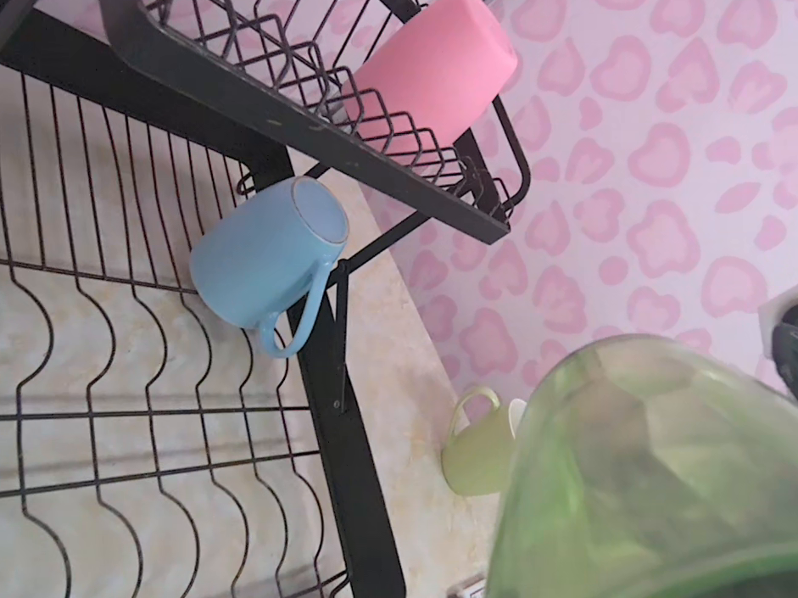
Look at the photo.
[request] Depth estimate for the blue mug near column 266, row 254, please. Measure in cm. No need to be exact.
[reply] 41
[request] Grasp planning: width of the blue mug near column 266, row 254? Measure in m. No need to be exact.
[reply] 0.09
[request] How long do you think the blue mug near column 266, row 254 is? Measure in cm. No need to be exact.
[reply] 12
